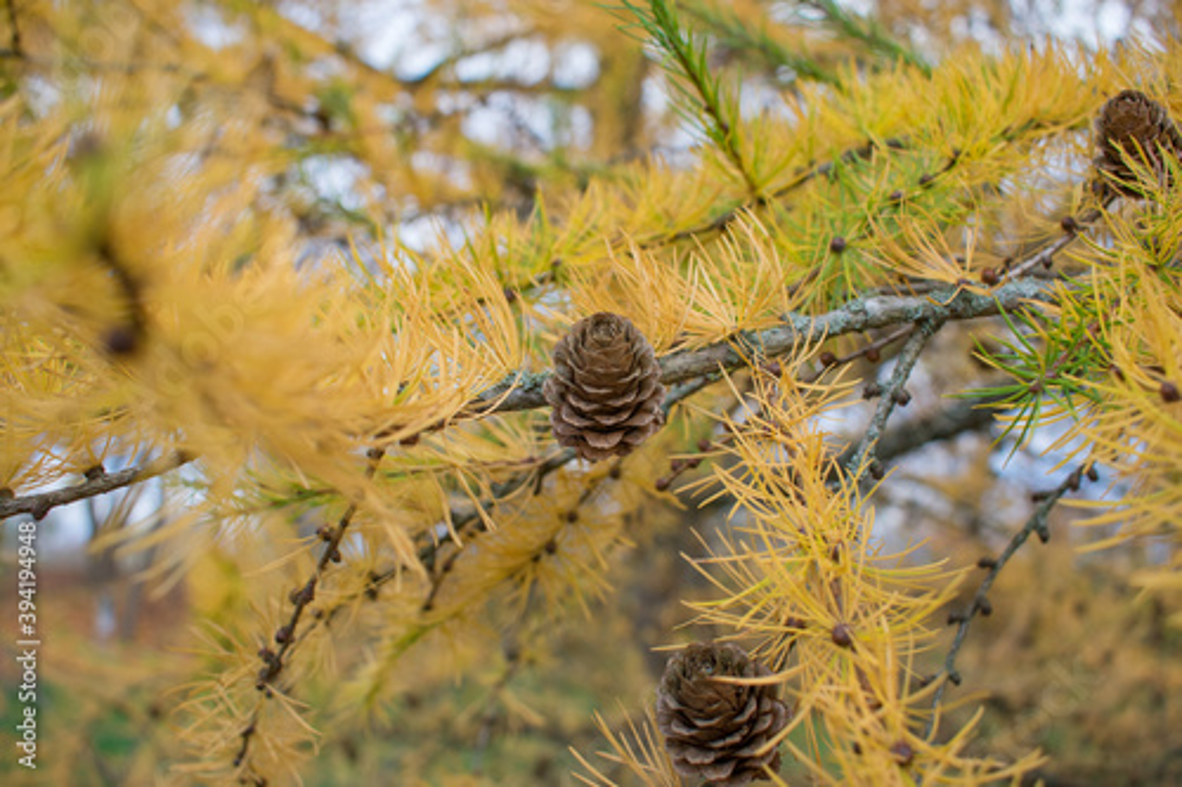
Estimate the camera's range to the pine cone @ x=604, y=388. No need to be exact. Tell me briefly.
Along the camera's viewing axis, the pine cone @ x=604, y=388 is 7 in out.

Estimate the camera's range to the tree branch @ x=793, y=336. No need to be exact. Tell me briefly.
Along the camera's viewing axis, the tree branch @ x=793, y=336 is 8 in out.

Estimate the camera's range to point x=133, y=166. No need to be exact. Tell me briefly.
Along the camera's viewing axis, point x=133, y=166 is 5 in out.

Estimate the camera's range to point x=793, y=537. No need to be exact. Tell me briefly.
Along the camera's viewing axis, point x=793, y=537 is 6 in out.

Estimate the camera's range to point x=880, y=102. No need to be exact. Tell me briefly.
Along the camera's viewing axis, point x=880, y=102 is 10 in out.

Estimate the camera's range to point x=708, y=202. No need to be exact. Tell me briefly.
Along the camera's viewing axis, point x=708, y=202 is 10 in out.

